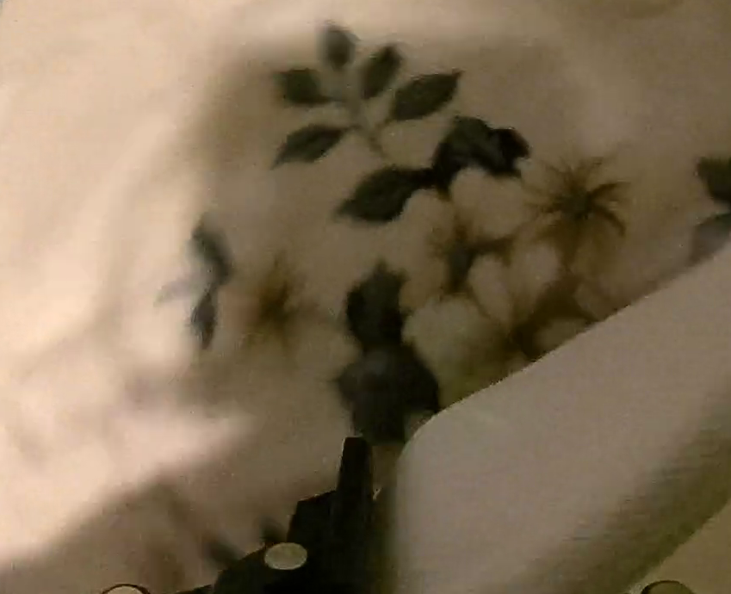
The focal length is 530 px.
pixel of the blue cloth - No blue cloth in this image
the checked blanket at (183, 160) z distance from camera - Not in frame
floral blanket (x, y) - (57, 212)
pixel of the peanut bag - Not found
